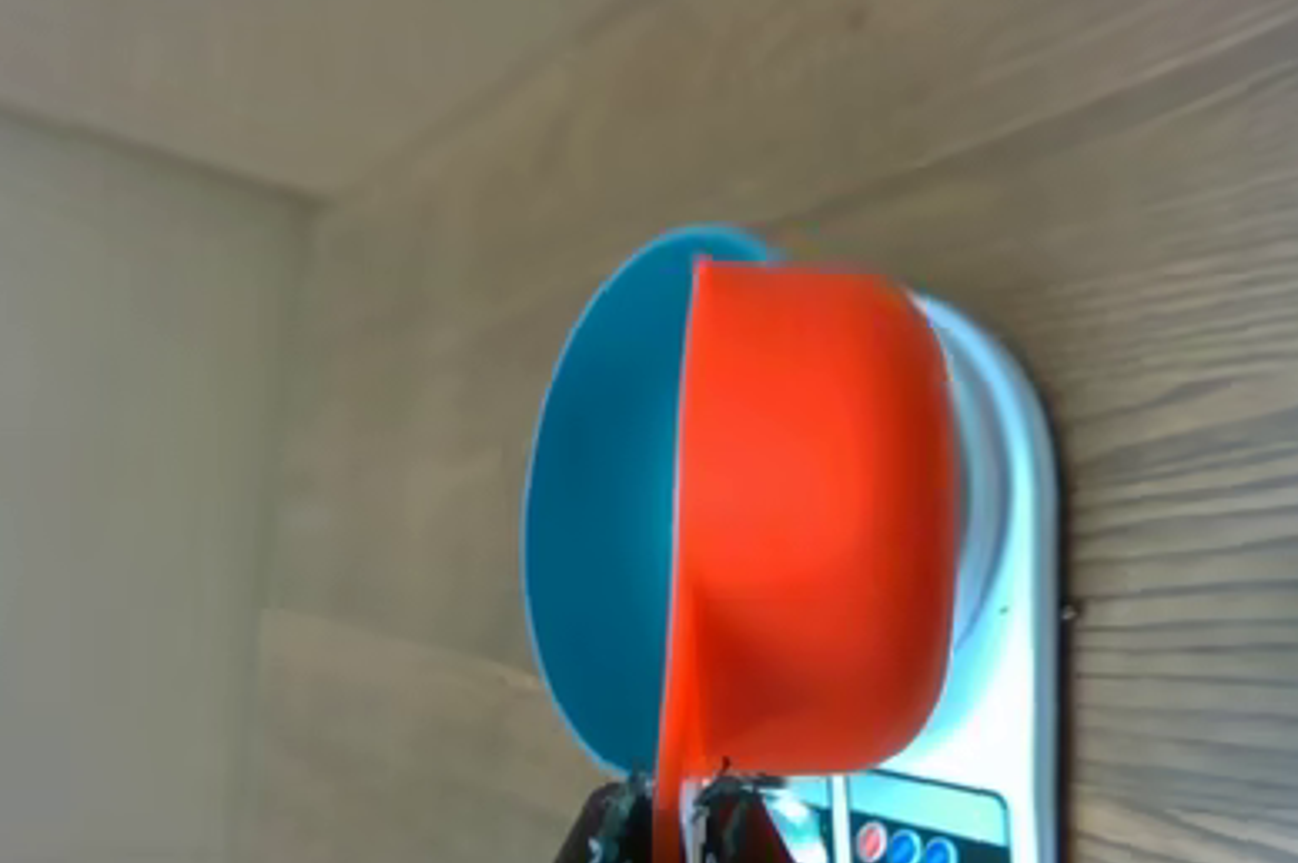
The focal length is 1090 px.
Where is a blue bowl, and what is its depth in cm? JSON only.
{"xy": [597, 520], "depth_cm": 40.2}
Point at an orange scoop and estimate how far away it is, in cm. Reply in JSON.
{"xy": [834, 704], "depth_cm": 10.3}
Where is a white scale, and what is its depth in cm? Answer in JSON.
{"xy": [924, 837], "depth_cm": 33.4}
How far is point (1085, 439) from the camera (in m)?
0.332
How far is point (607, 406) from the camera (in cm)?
39.5
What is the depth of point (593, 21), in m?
0.630
